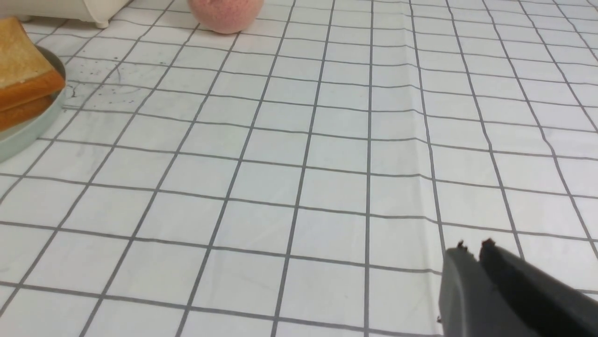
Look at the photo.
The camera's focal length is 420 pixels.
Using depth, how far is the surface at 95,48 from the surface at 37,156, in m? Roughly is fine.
Around 0.15 metres.
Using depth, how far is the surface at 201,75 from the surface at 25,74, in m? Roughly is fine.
Around 0.14 metres.
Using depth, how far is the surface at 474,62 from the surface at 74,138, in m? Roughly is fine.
Around 0.36 metres.
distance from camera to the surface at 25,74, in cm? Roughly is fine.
31 centimetres, roughly.
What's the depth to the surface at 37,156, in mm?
Its depth is about 305 millimetres.
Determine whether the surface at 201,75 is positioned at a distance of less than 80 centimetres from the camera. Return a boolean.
true
